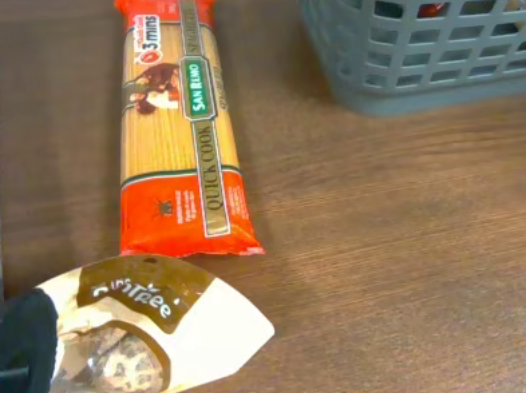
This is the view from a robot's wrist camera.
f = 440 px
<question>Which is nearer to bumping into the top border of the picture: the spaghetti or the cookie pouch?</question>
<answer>The spaghetti</answer>
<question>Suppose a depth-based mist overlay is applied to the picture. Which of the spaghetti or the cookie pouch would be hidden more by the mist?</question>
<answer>The spaghetti</answer>
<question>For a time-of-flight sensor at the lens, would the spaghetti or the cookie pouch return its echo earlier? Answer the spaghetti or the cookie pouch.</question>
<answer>The cookie pouch</answer>
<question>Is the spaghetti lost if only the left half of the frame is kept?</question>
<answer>No</answer>
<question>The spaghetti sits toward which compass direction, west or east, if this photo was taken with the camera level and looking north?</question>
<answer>West</answer>
